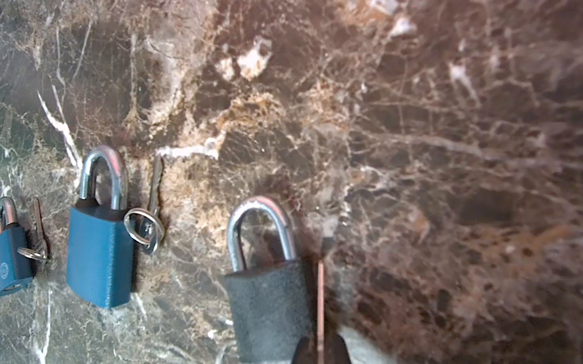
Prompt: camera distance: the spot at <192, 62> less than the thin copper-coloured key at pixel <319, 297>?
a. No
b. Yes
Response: a

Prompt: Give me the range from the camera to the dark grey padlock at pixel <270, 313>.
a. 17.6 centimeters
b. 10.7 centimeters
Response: b

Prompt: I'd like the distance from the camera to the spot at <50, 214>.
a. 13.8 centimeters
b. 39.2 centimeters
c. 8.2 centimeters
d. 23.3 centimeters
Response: d

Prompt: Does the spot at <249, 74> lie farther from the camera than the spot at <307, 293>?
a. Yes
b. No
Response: a

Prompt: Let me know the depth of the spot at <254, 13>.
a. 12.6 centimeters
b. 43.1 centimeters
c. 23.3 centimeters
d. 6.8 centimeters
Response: a

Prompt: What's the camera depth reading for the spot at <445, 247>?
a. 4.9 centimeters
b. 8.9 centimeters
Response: b

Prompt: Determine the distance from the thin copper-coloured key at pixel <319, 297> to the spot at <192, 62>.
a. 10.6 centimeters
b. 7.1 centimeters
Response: a

